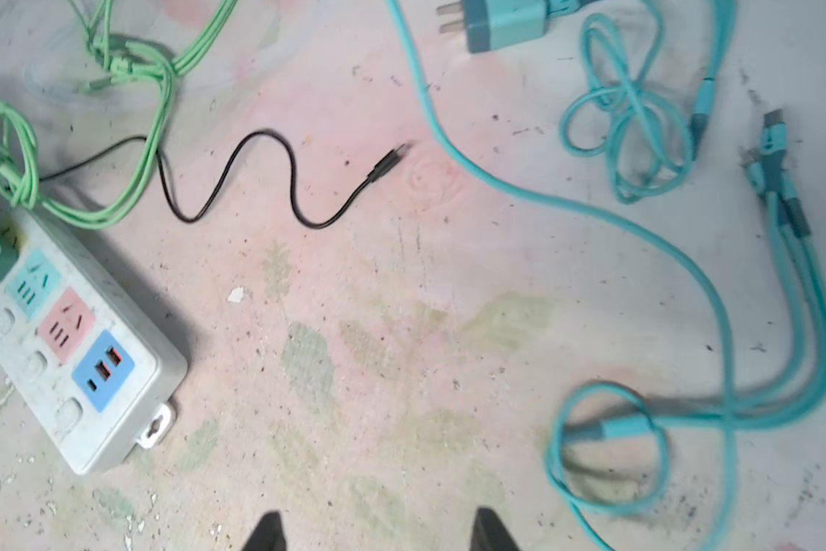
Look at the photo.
**Where along the depth axis is the white power strip, counting from the camera? Give it in mm.**
299

**can u tell if the white power strip is left or right of gripper**
left

